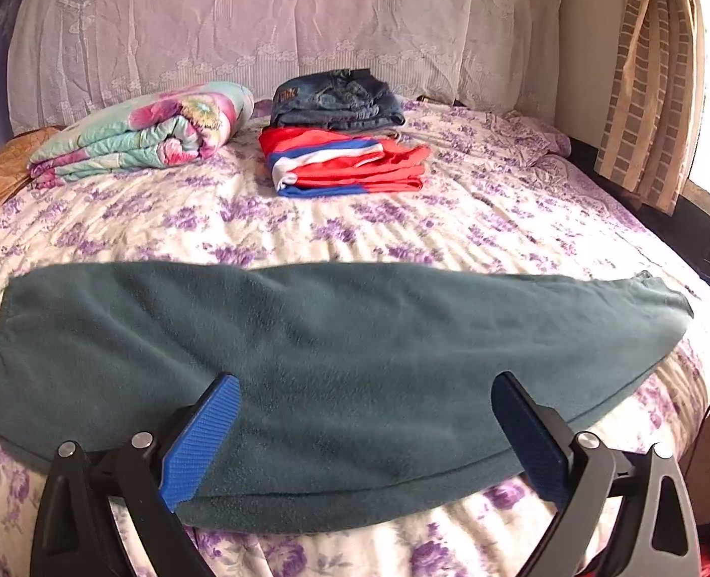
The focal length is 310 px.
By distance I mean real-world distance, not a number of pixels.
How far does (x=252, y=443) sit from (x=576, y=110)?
125.0 cm

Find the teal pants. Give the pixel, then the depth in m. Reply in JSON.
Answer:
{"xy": [326, 363], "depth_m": 0.152}

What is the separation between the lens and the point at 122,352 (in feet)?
0.378

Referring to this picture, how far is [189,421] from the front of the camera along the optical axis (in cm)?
7.5

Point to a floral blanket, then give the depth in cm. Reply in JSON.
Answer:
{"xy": [150, 131], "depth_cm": 37.0}

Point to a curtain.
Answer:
(648, 86)

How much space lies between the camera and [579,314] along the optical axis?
211 millimetres

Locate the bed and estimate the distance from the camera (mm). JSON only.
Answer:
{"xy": [468, 222], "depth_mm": 349}

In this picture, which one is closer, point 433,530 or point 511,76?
point 433,530

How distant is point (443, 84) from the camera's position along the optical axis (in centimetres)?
72.4

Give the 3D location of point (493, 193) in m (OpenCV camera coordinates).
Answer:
(0.246, -0.171, 0.494)

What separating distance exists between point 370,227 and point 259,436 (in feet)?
0.786

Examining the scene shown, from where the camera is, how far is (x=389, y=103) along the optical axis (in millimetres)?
483

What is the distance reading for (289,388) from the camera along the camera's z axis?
5.35 inches

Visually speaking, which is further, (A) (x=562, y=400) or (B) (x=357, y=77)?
(B) (x=357, y=77)

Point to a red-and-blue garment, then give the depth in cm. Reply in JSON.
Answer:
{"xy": [346, 164], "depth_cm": 40.5}

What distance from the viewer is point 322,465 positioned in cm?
11.0

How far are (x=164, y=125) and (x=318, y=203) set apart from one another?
0.304 m

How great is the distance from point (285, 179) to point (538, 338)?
1.014 feet

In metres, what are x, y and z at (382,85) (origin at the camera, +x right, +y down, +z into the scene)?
(0.046, -0.357, 0.457)

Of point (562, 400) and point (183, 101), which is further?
point (183, 101)

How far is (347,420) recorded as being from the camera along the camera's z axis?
12.7 cm
